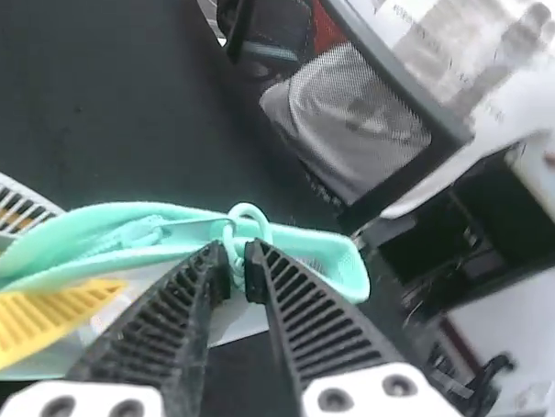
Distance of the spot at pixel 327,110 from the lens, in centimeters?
63.7 cm.
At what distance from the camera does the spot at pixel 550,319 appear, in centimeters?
144.3 cm.
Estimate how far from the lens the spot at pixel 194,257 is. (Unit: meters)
0.120 m.
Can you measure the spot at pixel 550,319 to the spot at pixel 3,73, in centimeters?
166.9 cm.
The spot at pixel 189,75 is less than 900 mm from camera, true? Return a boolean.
True
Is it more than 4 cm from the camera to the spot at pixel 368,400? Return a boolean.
True
